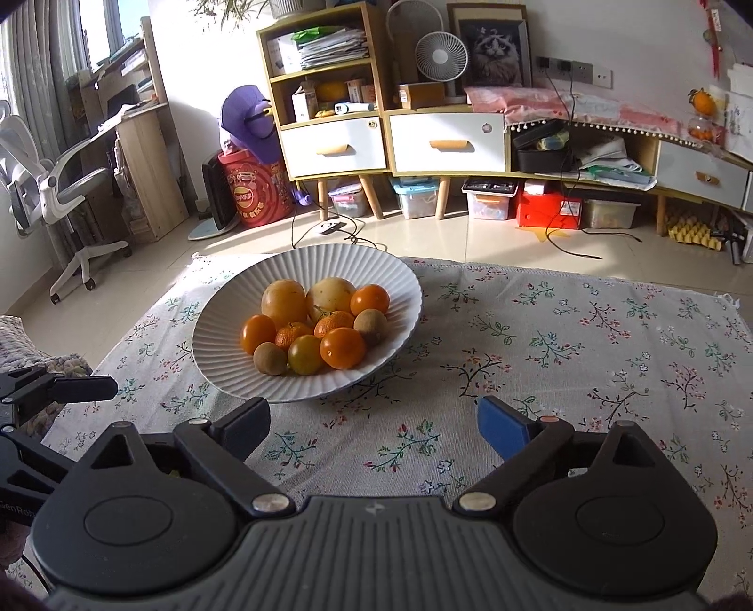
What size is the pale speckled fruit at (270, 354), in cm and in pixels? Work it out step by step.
Physical span ≈ 2.5 cm
Endpoints: (270, 342), (270, 374)
Span in pixels = 374 − 342 = 32 px
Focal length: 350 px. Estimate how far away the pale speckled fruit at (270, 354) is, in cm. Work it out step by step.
Distance from the camera = focal length × physical span / span in pixels = 350 × 2.5 / 32 = 27.3 cm
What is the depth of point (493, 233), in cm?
107.5
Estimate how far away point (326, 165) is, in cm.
112.0
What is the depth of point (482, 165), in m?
0.991
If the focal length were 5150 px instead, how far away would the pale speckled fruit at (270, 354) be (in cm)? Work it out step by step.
Distance from the camera = focal length × physical span / span in pixels = 5150 × 2.5 / 32 = 402.3 cm
